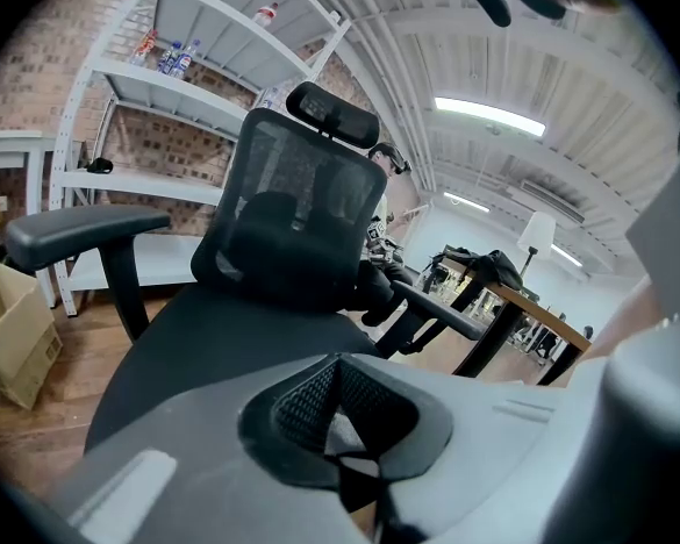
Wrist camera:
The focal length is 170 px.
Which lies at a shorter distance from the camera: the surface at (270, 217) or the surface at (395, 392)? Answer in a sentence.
Of the surface at (270, 217) and the surface at (395, 392), the shallower in depth is the surface at (395, 392).

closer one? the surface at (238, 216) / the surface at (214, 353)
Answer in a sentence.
Comparing the surface at (238, 216) and the surface at (214, 353), the smaller distance from the camera belongs to the surface at (214, 353).

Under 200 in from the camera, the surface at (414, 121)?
Yep.

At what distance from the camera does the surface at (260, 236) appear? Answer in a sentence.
In camera coordinates, the surface at (260, 236) has a depth of 17.1 in.

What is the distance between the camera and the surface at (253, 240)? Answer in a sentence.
The distance between the lens and the surface at (253, 240) is 16.8 in.

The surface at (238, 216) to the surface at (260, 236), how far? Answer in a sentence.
Taking depth into account, the surface at (238, 216) and the surface at (260, 236) are 3.0 in apart.

